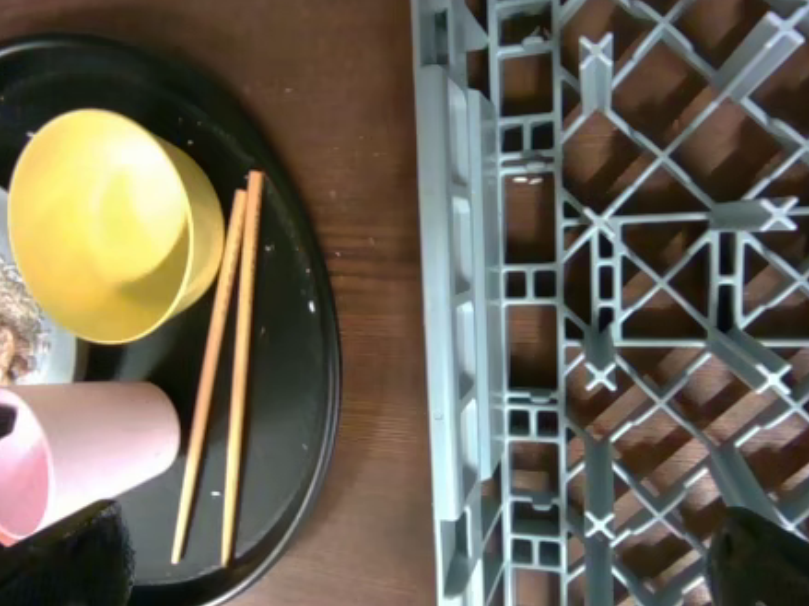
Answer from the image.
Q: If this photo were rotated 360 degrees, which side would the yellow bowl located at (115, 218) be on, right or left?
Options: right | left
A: left
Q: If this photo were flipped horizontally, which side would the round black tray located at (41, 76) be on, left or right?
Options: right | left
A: right
